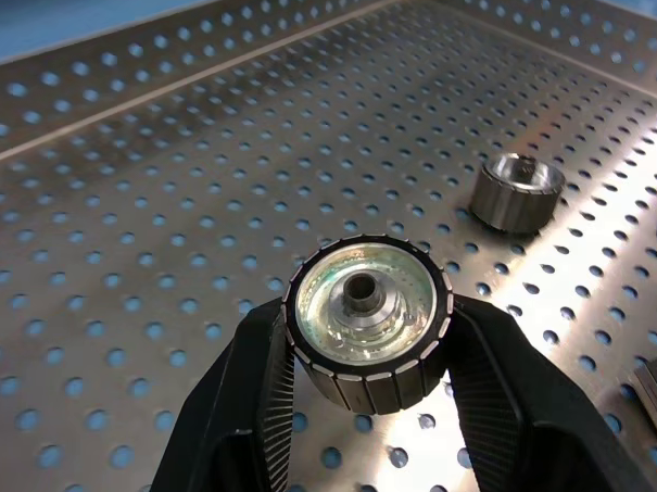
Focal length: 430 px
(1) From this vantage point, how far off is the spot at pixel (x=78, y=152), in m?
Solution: The depth is 0.228 m.
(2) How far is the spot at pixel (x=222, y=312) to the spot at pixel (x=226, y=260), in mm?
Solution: It's about 26 mm.
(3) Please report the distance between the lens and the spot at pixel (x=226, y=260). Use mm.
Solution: Estimated at 188 mm.
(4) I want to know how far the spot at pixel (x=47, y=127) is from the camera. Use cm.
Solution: It's 23.1 cm away.
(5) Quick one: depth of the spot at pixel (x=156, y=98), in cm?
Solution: The camera is 26.3 cm from the spot at pixel (x=156, y=98).
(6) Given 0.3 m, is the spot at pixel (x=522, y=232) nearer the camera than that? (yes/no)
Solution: yes
